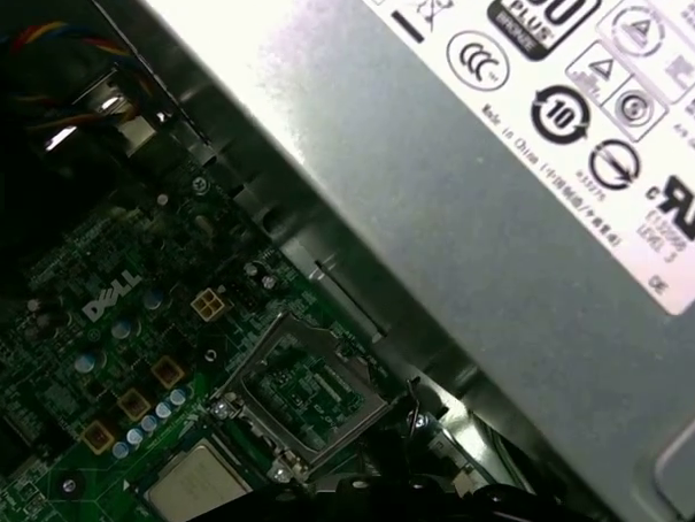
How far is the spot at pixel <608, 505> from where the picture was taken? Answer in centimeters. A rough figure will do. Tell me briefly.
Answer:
The spot at pixel <608, 505> sits 5 cm from the camera.
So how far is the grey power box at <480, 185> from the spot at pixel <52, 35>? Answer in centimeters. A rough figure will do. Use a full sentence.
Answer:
The distance separating the grey power box at <480, 185> and the spot at pixel <52, 35> is roughly 12 cm.
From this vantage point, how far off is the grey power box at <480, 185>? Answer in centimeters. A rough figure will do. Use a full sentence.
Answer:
The z-distance from the camera to the grey power box at <480, 185> is 5 cm.
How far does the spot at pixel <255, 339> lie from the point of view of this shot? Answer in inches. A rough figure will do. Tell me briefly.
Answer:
The depth of the spot at pixel <255, 339> is 7 in.
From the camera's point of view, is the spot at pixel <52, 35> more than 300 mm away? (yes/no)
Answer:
No
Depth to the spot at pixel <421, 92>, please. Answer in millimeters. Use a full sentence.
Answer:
The distance between the lens and the spot at pixel <421, 92> is 51 mm.
